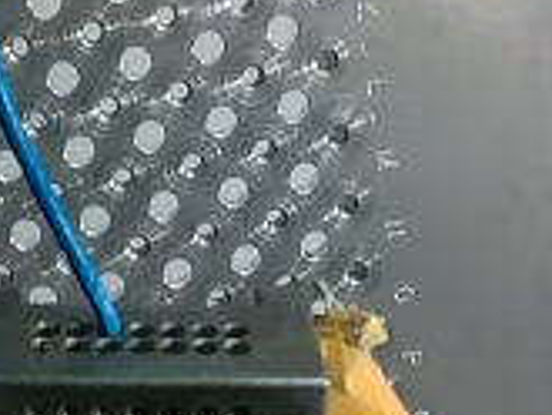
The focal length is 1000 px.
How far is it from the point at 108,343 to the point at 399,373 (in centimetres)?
23.1

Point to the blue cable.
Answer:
(8, 128)

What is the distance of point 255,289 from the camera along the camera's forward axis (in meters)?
0.319

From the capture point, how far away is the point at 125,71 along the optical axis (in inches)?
11.72

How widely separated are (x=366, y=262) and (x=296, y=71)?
6.4cm

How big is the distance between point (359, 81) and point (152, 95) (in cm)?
6.2

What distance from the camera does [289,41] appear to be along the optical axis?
30.4 cm

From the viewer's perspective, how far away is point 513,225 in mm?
326

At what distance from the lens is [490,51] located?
31.3 centimetres

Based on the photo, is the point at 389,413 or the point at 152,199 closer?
the point at 389,413

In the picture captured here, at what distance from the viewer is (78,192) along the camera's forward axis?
0.995 feet

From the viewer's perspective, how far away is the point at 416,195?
0.320 m

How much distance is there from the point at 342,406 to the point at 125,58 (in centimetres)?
20.0

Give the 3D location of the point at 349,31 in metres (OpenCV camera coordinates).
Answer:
(0.021, -0.051, 0.306)

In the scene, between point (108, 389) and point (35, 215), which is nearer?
point (108, 389)

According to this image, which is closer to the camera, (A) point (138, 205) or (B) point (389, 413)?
(B) point (389, 413)

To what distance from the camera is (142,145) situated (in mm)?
303

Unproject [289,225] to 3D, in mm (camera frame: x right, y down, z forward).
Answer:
(4, 6, 316)

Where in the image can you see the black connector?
(135, 386)
